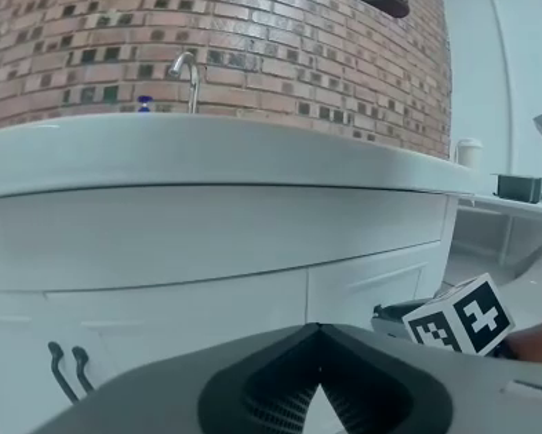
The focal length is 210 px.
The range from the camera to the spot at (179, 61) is 0.391 m.
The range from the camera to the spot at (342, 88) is 0.707 m.
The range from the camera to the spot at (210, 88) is 0.590 m.
